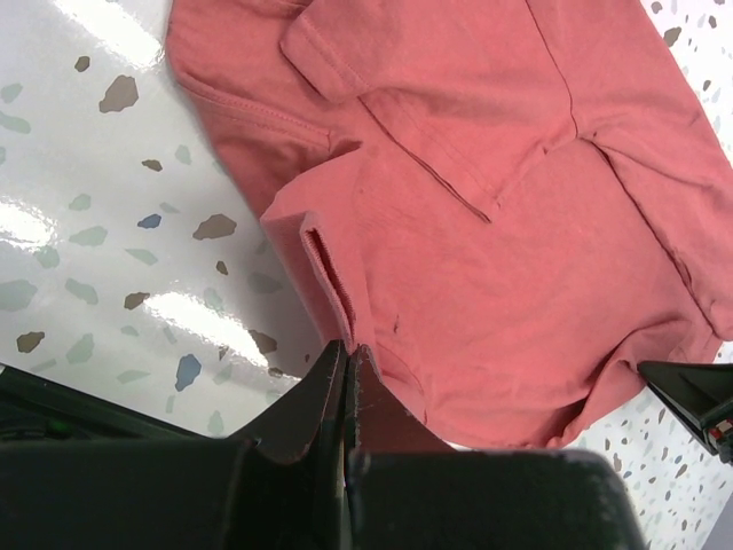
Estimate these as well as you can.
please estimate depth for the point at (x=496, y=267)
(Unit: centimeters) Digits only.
34
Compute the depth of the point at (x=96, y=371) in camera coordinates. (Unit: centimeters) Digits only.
23
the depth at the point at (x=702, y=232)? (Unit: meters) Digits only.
0.45
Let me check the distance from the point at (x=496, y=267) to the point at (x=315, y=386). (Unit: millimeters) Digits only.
260
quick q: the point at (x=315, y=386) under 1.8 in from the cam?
no
